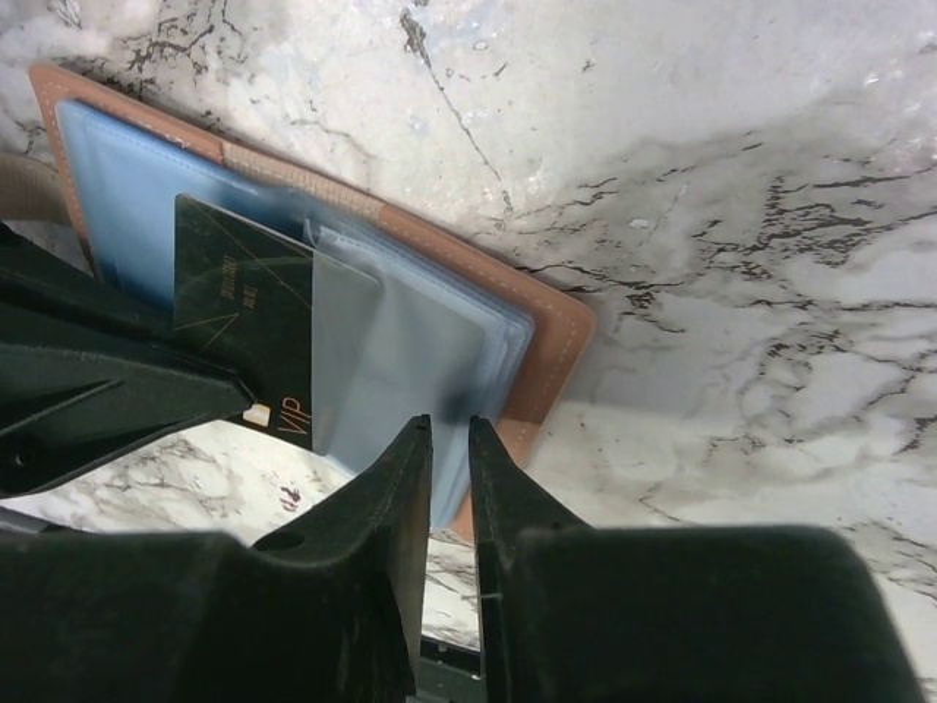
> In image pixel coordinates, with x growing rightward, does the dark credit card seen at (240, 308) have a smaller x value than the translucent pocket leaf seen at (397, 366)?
Yes.
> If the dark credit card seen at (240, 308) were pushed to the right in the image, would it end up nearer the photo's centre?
Yes.
